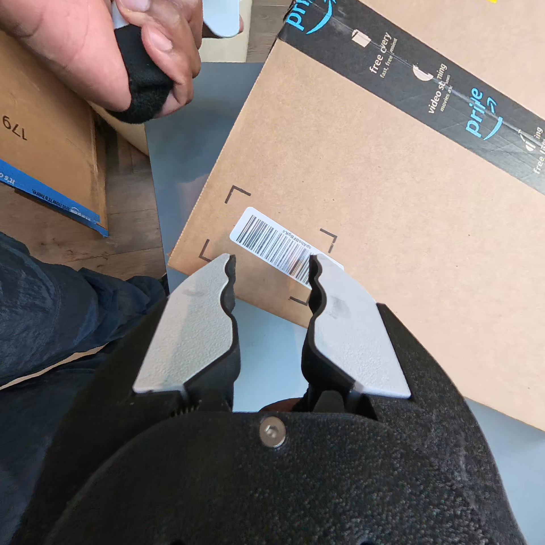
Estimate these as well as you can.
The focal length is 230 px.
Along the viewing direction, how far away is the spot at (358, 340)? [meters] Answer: I'd say 0.076 m.
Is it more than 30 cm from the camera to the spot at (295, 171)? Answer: no
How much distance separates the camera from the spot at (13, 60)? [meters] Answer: Somewhere near 0.500 m.
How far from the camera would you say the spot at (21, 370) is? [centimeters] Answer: 27.3 cm.
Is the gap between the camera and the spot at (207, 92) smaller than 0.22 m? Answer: no
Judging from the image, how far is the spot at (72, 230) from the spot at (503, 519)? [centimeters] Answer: About 120.9 cm, straight-line.
